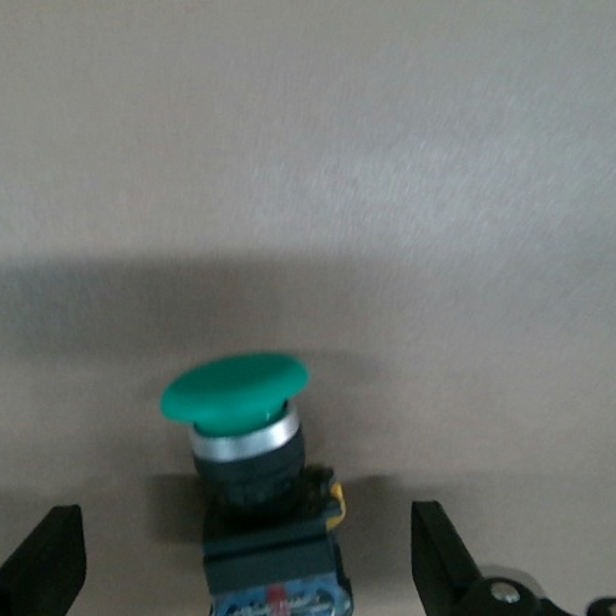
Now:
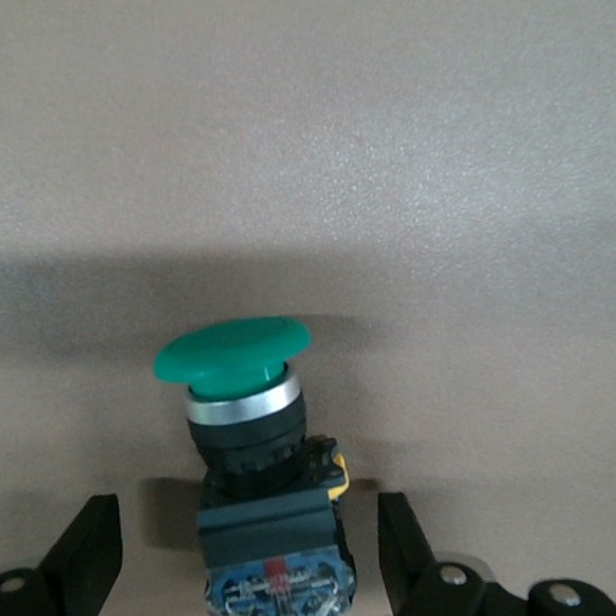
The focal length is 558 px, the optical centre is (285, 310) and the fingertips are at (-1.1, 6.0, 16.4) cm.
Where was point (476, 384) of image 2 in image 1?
[476, 386]
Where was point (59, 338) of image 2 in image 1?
[52, 340]
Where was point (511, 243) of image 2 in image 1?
[512, 249]
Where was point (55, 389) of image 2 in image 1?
[48, 389]
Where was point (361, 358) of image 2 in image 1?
[362, 368]
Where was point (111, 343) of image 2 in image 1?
[106, 346]
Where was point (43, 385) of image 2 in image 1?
[36, 385]
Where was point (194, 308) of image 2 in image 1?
[193, 313]
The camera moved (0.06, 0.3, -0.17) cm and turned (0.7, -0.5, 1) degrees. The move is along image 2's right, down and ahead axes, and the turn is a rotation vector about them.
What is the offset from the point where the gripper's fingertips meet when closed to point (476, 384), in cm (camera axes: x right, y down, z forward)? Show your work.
In image 1: (476, 386)
Lens distortion: small, but the shift is too small to rely on once the turn is undone
Estimated depth ≈ 15.2 cm
Right of the camera = (x − centre x) × depth ÷ focal length = (476 − 285) × 15.2 ÷ 558 = 5.2 cm
Down from the camera = (y − centre y) × depth ÷ focal length = (384 − 310) × 15.2 ÷ 558 = 2.0 cm
From the fingertips = (right, down, depth) − fingertips = (5.2, 2.0, 15.2) − (-1.1, 6.0, 16.4) = (6.3, -4.0, -1.2) cm
Between the fingers? no
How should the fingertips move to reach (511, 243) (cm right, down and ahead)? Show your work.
In image 1: (512, 249)
Lens distortion: small
Corrected for the turn = (512, 249) rotated by (-0.7, 0.5, -1) degrees = (516, 252)
Shift in y = 252 − 243 = 9 px, too small to triangulate
Estimated depth ≈ 14.7 cm
Right of the camera = (x − centre x) × depth ÷ focal length = (511 − 285) × 14.7 ÷ 558 = 6.0 cm
Down from the camera = (y − centre y) × depth ÷ focal length = (243 − 310) × 14.7 ÷ 558 = -1.8 cm
From the fingertips = (right, down, depth) − fingertips = (6.0, -1.8, 14.7) − (-1.1, 6.0, 16.4) = (7.1, -7.8, -1.7) cm
Between the fingers? no
